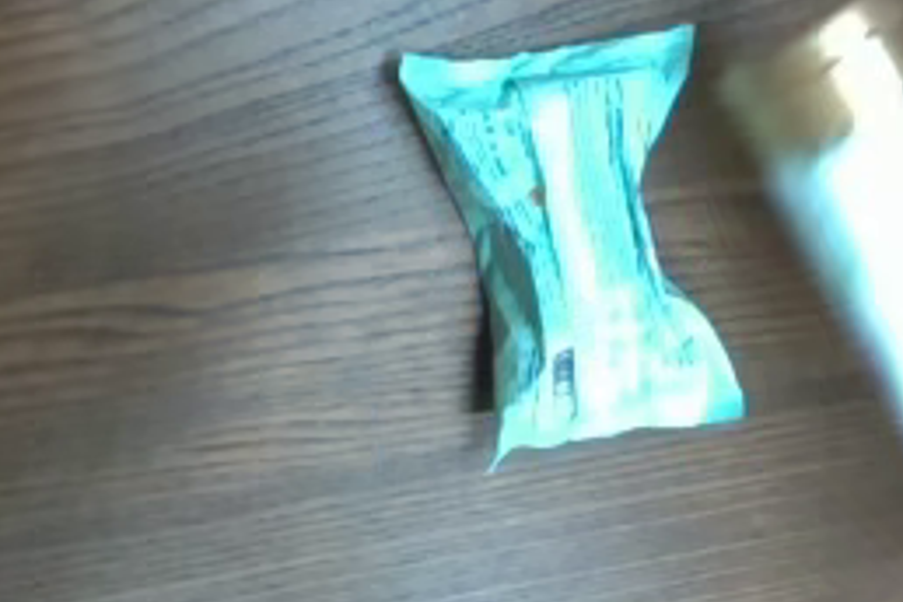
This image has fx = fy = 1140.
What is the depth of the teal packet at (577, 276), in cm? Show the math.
Real size ~ 11.7 cm
Endpoints: (546, 55), (600, 436)
Size in the image = sqrt((600 - 546)**2 + (436 - 55)**2) = 385 px
Distance = focal length * real size / size in the image = 1140 * 11.7 / 385 = 34.6 cm
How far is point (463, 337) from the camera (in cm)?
36.1
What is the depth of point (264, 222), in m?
0.346
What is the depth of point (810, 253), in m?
0.375
